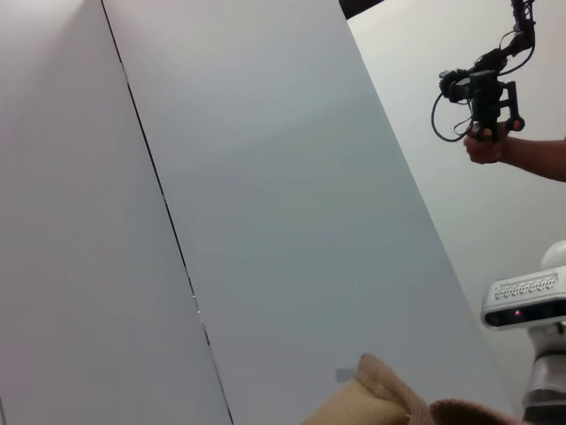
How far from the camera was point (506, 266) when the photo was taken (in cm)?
191.1

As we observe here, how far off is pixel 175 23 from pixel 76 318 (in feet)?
1.897

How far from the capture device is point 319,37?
2.939 ft

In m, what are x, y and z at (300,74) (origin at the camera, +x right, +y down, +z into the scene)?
(0.039, -0.234, 0.903)

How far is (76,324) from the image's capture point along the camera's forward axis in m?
0.679

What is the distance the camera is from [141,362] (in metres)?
0.763

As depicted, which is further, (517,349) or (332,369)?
(517,349)

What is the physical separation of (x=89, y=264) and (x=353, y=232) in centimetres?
39.4

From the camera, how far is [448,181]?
2004 mm

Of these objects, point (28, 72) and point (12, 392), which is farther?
point (28, 72)

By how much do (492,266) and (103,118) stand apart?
1510 mm

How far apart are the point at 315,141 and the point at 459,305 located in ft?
1.107

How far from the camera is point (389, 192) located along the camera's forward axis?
83.6 centimetres

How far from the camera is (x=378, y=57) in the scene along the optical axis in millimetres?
2322

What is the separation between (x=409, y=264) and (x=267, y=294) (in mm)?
237

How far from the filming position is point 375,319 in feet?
2.719

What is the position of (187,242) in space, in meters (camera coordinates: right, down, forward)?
(-0.160, 0.048, 0.955)

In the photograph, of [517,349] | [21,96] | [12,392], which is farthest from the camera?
[517,349]

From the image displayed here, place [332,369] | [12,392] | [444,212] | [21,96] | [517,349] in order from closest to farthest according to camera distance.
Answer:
1. [12,392]
2. [21,96]
3. [332,369]
4. [517,349]
5. [444,212]

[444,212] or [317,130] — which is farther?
[444,212]

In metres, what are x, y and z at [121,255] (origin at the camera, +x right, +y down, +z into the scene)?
(-0.233, 0.061, 0.810)

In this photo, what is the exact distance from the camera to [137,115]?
100.3 centimetres

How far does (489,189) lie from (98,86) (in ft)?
4.882
